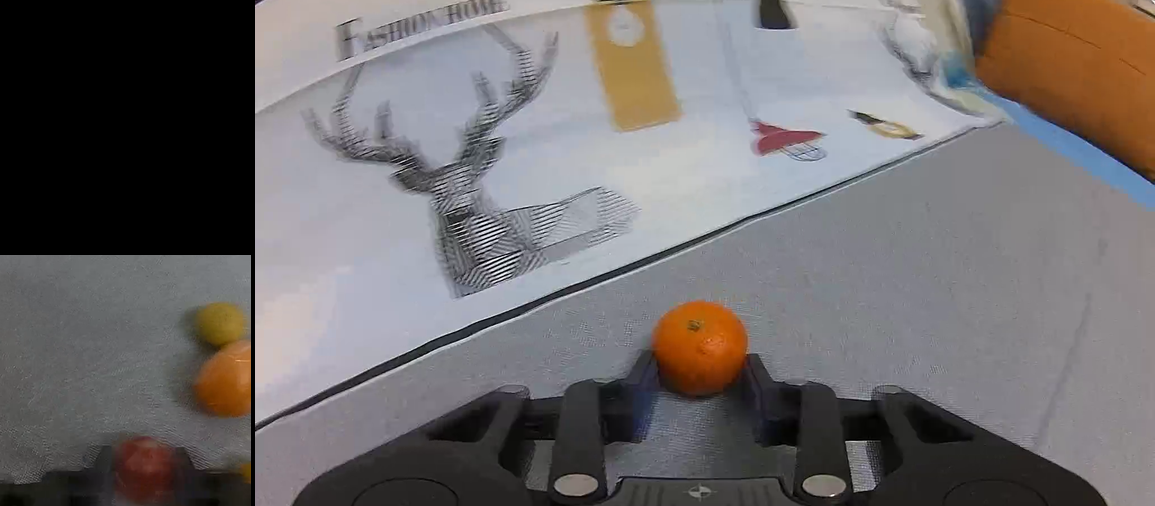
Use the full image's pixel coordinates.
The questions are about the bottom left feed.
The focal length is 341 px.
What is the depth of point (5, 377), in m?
0.172
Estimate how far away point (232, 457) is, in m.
0.170
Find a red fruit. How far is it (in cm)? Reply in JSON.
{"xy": [147, 469], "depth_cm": 13.1}
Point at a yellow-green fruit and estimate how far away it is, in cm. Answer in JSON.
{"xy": [219, 323], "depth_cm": 17.4}
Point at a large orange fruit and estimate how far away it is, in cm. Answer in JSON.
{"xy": [232, 378], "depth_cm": 15.7}
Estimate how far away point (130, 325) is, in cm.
18.6
